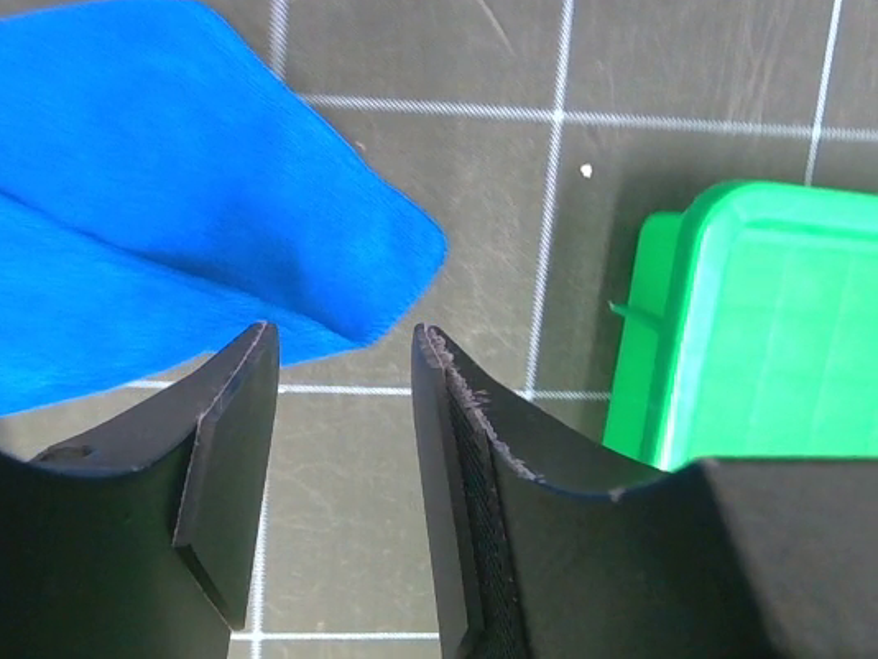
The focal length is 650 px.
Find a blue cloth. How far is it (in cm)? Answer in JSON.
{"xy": [76, 191], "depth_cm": 22.4}
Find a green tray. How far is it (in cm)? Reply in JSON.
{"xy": [748, 354], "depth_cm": 25.7}
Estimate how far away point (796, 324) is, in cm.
25.6
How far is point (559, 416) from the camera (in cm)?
25.8
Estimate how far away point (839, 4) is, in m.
0.240
